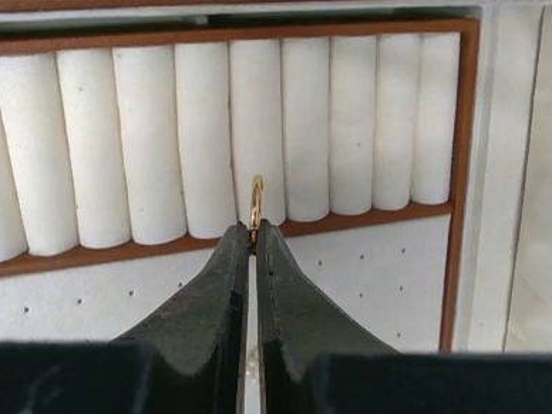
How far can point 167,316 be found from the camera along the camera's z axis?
0.290 feet

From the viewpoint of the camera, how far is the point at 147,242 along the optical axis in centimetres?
16.2

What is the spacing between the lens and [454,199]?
183mm

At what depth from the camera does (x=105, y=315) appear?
0.544ft

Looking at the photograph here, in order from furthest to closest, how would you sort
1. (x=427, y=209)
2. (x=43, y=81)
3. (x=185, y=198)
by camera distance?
(x=427, y=209) > (x=185, y=198) > (x=43, y=81)

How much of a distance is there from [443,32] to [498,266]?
87 millimetres

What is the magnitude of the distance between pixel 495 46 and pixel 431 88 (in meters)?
0.024

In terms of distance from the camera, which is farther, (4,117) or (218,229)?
(218,229)

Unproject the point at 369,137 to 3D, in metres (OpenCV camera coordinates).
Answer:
(0.028, -0.021, 0.169)

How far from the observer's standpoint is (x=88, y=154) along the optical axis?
150 mm

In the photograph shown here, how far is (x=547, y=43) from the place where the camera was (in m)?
0.170

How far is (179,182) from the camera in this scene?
0.160m

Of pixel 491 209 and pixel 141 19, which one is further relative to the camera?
pixel 491 209

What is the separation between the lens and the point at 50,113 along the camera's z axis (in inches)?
5.64

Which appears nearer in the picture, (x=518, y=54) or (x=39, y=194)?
(x=39, y=194)

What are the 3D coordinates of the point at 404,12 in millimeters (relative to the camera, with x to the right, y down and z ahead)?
(38, -57, 159)

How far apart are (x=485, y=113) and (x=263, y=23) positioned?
77 mm

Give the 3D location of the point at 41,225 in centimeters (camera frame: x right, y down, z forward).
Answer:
(-6.5, 0.5, 15.3)

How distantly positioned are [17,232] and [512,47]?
0.156m

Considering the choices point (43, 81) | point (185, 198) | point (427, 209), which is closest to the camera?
point (43, 81)

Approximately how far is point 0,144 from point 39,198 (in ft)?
0.057

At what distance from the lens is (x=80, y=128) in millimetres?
146
